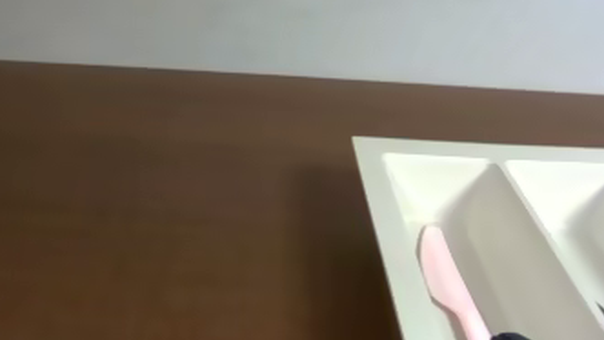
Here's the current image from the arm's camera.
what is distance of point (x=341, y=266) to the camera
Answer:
Looks like 37.6 centimetres.
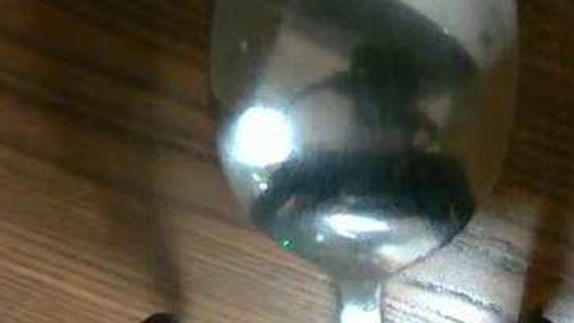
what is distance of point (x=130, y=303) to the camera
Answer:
Looks like 11.0 centimetres.
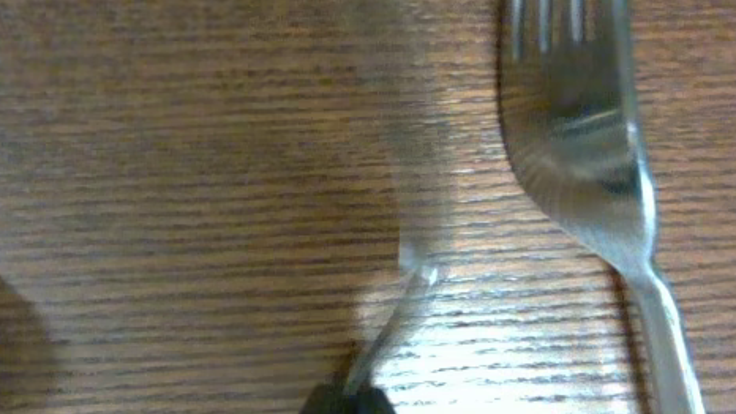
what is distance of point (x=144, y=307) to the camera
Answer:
Looks like 9.0 centimetres.
